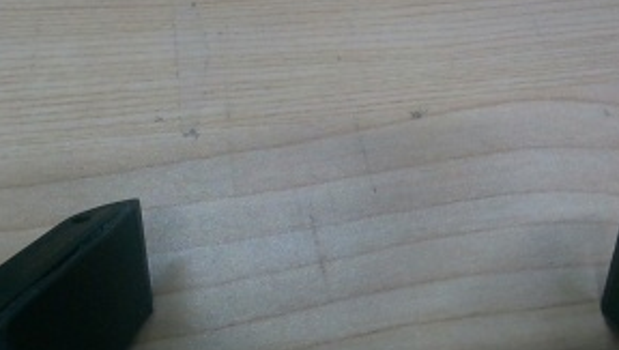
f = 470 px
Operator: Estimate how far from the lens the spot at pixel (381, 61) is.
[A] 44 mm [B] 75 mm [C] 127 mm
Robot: [C] 127 mm
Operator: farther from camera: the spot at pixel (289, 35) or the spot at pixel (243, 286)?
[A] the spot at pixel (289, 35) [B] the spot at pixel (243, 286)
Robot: [A] the spot at pixel (289, 35)
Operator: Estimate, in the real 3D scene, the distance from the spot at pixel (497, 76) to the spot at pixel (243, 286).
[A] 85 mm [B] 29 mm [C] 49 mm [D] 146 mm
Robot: [A] 85 mm
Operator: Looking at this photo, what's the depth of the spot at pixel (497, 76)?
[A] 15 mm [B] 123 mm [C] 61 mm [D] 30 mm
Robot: [B] 123 mm
